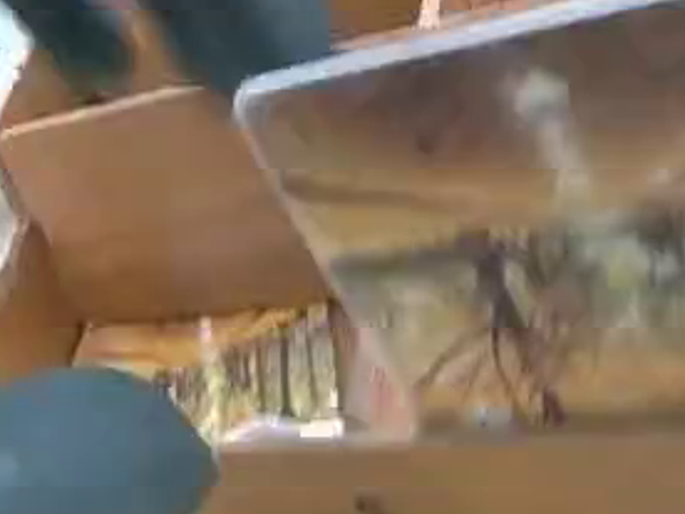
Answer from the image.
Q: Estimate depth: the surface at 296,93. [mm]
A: 99 mm
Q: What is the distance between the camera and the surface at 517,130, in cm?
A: 10.1 cm
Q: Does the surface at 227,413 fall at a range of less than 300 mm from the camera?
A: yep
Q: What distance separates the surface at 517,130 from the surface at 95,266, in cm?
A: 15.3 cm
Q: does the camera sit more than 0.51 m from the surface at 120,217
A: nope
